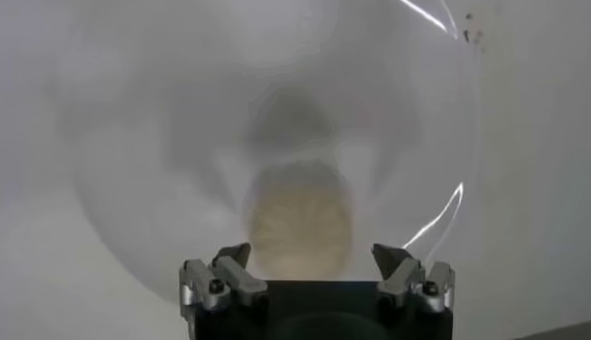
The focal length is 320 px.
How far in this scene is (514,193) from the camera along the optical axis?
0.297 meters

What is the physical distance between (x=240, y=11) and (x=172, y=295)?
23.2cm

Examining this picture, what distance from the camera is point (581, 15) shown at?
29.5 centimetres

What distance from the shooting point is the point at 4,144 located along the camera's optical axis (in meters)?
0.239

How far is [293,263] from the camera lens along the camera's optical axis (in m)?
0.270

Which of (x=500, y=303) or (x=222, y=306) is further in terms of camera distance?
(x=500, y=303)

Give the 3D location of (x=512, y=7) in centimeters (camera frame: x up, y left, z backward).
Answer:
(14.5, -19.5, -28.7)

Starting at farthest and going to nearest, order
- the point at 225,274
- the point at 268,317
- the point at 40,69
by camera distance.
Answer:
the point at 40,69 > the point at 225,274 > the point at 268,317

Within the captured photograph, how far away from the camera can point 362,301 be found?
5.90 inches

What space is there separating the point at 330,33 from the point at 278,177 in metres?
0.125

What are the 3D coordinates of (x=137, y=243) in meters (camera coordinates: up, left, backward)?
(-0.058, 0.124, -0.253)

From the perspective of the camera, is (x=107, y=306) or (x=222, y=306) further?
(x=107, y=306)

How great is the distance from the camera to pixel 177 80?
0.821 ft

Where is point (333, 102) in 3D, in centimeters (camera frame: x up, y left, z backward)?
(5.5, -3.1, -26.8)

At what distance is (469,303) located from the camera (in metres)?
0.295

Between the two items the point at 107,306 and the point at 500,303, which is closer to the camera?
the point at 107,306

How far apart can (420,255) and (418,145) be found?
9.9 cm

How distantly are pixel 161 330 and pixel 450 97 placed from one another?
12.33 inches

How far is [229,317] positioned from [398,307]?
75 millimetres

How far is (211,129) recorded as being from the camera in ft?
0.841

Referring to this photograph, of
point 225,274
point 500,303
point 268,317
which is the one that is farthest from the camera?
point 500,303

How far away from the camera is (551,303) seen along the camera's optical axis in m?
0.306

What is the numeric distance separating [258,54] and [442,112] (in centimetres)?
16.5
